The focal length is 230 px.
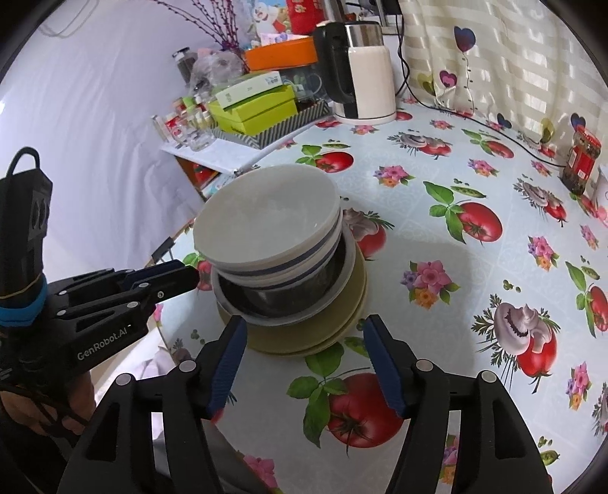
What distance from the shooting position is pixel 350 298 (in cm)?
19.1

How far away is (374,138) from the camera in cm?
38.4

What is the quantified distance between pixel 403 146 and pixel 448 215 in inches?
7.01

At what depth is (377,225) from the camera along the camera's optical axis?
265mm

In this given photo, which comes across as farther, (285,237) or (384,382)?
(285,237)

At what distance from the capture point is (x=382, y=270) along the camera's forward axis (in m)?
0.230

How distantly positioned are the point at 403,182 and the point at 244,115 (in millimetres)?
364

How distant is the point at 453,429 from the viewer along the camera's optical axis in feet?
0.407

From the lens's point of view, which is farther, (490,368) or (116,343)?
(490,368)

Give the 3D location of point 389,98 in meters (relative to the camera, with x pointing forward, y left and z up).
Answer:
(0.384, -0.182, 0.337)

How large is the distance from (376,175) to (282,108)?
0.314 m

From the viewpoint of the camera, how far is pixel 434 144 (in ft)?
1.115

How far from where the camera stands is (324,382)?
18.2 centimetres

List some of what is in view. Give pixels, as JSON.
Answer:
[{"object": "blue band", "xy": [295, 261]}]

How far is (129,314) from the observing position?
0.093 metres

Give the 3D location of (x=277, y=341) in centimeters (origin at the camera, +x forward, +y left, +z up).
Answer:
(18.2, 2.1, -6.8)

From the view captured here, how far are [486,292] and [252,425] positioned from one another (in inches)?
10.24
